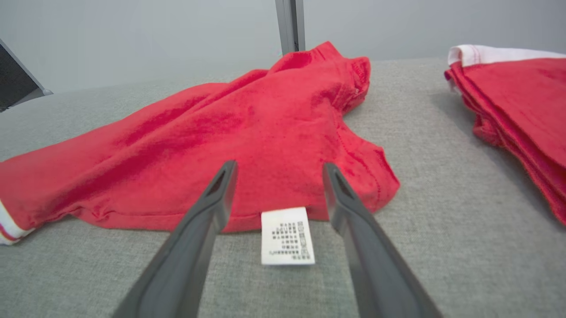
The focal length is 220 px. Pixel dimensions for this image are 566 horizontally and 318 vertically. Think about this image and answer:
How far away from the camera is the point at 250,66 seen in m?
0.63

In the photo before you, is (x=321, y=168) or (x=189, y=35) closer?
(x=321, y=168)

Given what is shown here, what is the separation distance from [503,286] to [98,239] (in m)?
0.24

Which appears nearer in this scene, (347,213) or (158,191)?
(347,213)

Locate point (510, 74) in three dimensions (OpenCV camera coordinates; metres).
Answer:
(0.181, -0.065, 0.163)

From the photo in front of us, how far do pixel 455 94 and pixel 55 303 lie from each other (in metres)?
0.36

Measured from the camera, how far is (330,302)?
0.11 m

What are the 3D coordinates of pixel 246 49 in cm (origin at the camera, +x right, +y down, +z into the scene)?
(-10.1, -30.0, 60.0)

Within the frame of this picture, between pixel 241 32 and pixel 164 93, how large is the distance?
0.36 meters

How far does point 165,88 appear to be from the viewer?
0.33 meters

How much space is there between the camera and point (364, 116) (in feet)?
0.67

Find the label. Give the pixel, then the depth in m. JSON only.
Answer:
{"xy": [288, 236], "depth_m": 0.114}

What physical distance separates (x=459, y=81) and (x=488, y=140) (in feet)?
0.18

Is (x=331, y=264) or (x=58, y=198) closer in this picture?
(x=331, y=264)

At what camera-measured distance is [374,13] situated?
0.49 m

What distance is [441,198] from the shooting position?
136 millimetres

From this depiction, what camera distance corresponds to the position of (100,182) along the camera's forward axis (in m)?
0.15

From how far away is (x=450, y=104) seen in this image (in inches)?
8.00
